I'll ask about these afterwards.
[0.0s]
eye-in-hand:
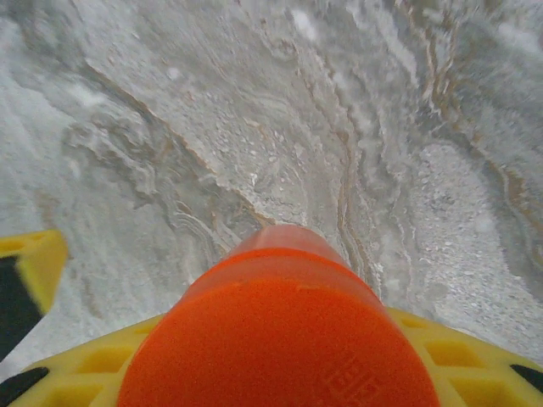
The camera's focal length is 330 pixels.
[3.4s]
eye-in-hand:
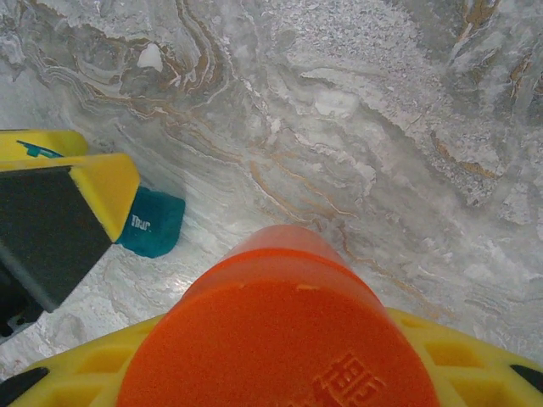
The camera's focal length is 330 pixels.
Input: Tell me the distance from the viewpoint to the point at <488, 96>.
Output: 167 millimeters
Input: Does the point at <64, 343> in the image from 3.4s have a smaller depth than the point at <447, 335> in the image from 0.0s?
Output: no
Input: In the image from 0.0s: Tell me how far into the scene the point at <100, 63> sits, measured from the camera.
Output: 289 millimeters
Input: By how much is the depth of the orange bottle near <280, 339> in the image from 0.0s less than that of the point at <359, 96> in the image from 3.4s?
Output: 136 millimeters
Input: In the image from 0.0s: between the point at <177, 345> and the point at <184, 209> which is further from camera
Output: the point at <184, 209>
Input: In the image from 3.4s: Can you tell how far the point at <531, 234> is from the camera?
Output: 163 millimeters
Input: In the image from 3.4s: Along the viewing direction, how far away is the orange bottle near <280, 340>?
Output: 51 millimeters
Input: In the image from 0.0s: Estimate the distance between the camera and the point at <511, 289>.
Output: 215 millimeters
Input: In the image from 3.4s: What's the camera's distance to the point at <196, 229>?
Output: 222 millimeters
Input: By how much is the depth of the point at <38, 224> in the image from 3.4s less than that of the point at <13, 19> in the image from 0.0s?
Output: 196 millimeters
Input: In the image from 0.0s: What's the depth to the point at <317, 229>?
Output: 240 millimeters
